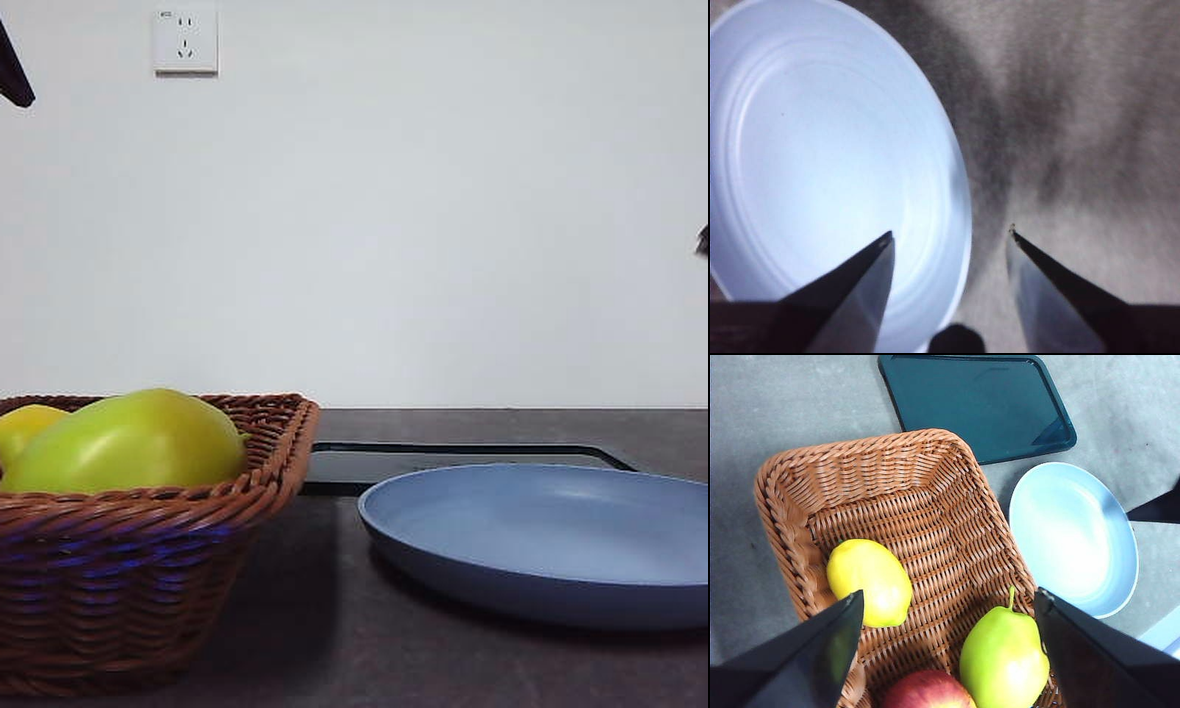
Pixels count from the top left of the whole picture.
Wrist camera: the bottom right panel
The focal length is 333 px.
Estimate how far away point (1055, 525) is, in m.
0.433
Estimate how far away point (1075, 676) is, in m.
0.100
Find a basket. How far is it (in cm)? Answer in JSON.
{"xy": [777, 502], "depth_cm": 24.7}
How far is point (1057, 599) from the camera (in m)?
0.119
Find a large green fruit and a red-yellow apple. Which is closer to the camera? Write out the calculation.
Large green fruit: pixel (1004, 659), depth ≈ 26.6 cm
Red-yellow apple: pixel (927, 694), depth ≈ 23.4 cm
Compare the depths: 23.4 < 26.6
Closer to the camera: red-yellow apple
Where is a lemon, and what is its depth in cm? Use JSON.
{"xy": [869, 582], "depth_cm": 25.3}
